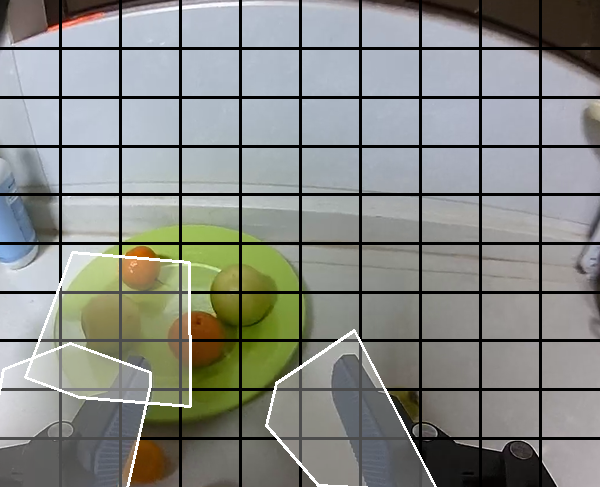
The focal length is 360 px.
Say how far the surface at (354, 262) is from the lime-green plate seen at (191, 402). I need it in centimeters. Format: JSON {"answer_cm": 21.9}
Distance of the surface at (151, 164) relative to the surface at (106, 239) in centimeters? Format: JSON {"answer_cm": 10.9}
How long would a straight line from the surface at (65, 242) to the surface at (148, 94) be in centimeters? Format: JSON {"answer_cm": 21.2}
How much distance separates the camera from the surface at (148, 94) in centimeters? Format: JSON {"answer_cm": 29.8}
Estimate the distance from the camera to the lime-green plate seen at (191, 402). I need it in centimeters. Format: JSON {"answer_cm": 21.8}
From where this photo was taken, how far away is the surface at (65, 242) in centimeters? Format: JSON {"answer_cm": 36.7}
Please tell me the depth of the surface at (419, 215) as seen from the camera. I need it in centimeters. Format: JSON {"answer_cm": 36.9}
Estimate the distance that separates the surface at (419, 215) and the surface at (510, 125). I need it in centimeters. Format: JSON {"answer_cm": 14.3}
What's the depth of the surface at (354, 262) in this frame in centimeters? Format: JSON {"answer_cm": 37.2}
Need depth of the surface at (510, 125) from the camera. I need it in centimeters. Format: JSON {"answer_cm": 31.0}
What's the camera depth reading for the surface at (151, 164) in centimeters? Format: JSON {"answer_cm": 34.6}
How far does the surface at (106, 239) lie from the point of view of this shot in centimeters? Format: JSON {"answer_cm": 37.5}
